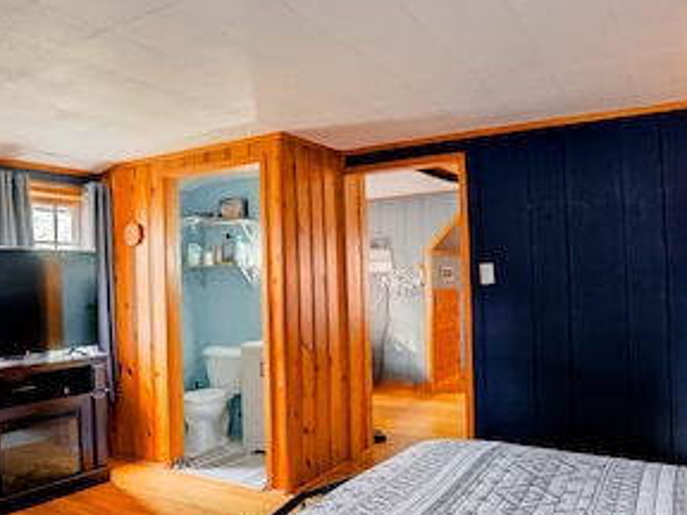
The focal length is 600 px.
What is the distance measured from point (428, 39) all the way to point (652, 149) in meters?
1.86

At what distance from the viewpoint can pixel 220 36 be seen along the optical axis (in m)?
2.27

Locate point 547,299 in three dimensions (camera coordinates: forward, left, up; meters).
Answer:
(3.89, -1.20, -0.25)

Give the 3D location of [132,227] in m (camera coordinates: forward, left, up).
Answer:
(4.38, 1.62, 0.23)

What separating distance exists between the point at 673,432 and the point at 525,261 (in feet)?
3.97

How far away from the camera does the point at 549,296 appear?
12.7 feet

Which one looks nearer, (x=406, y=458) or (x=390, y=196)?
(x=406, y=458)

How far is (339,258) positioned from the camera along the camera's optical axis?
4496mm

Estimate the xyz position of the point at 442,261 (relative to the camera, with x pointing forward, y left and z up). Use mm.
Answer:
(7181, -1078, -38)

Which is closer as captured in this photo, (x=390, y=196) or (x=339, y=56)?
(x=339, y=56)

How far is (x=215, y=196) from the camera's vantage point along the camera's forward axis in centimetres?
570

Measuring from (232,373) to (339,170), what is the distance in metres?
1.92

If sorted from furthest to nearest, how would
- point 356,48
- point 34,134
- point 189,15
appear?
point 34,134
point 356,48
point 189,15

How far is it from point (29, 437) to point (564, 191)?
3591mm

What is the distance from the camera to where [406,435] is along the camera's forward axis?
5.20 meters

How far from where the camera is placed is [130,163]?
4.41 m

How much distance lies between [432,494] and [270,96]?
2.05 metres

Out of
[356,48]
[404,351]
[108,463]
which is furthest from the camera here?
[404,351]

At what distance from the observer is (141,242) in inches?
173

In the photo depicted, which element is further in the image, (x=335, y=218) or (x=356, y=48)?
(x=335, y=218)

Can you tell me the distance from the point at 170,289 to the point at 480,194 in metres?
2.25

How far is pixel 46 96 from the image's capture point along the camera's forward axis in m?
2.78

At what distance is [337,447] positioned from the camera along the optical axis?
4.33m
